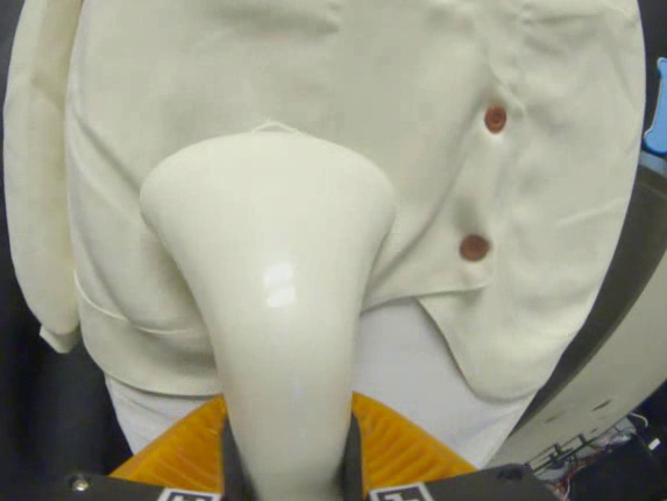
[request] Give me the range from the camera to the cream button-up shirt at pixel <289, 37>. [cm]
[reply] 12.8 cm
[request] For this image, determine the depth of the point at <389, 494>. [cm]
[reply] 6.8 cm
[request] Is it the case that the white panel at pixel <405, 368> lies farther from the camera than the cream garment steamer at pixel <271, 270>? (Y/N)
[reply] Y
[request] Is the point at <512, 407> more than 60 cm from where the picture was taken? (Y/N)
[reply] N
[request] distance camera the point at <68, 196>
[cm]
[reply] 15.4 cm
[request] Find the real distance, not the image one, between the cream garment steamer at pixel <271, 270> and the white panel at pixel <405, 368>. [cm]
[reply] 15.1 cm
